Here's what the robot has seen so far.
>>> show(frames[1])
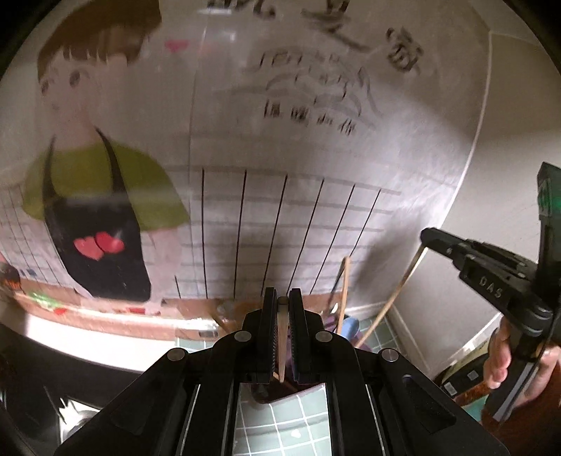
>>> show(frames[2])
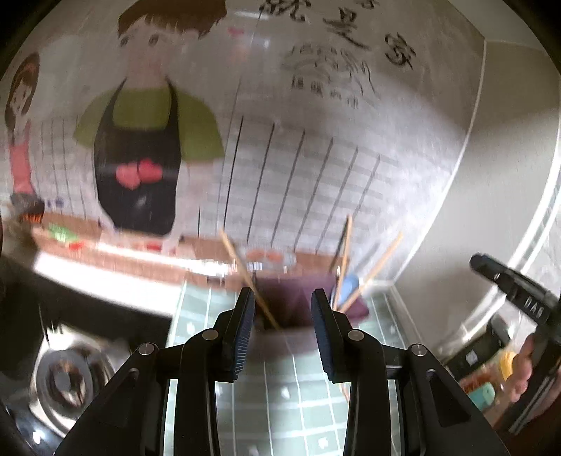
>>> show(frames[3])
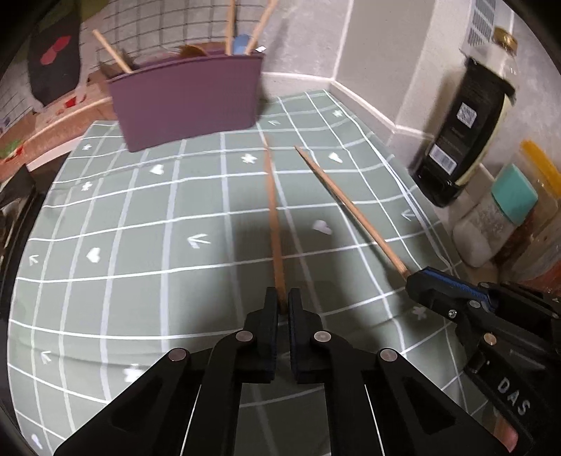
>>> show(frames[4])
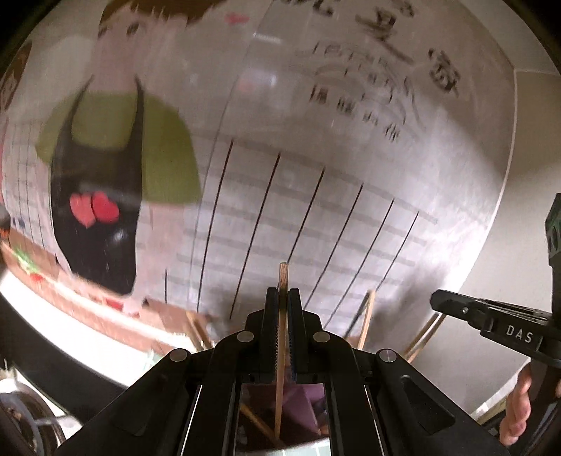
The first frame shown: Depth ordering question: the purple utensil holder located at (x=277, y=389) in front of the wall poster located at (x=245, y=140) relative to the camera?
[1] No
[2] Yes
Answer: 1
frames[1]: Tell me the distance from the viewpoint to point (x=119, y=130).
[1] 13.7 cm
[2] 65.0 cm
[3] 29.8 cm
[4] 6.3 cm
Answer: 1
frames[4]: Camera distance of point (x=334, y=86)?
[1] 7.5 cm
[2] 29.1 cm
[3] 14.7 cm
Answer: 3
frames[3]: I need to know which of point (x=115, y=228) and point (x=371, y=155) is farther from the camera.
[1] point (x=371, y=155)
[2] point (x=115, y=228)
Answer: 1
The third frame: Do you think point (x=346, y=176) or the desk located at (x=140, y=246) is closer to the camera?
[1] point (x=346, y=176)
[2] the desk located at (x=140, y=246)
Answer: 2
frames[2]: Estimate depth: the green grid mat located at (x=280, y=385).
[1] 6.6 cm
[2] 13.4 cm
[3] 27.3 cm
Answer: 3
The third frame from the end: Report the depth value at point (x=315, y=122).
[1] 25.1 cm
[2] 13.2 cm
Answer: 1
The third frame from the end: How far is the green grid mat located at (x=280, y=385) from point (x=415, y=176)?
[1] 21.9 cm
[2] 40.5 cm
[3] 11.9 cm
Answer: 2
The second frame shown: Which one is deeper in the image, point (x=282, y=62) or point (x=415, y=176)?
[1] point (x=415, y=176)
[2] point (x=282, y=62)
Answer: 1
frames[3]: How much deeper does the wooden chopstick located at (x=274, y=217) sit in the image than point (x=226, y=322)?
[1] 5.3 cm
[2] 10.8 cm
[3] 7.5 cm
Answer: 1
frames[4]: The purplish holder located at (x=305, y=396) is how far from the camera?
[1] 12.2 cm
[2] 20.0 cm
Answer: 2
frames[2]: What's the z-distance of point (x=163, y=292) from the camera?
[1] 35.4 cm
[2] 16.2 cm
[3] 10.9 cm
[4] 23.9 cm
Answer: 1
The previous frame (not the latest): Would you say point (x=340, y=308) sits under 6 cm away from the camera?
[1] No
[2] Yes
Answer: 1
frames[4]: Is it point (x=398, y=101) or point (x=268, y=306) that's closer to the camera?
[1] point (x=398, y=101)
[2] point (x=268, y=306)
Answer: 2
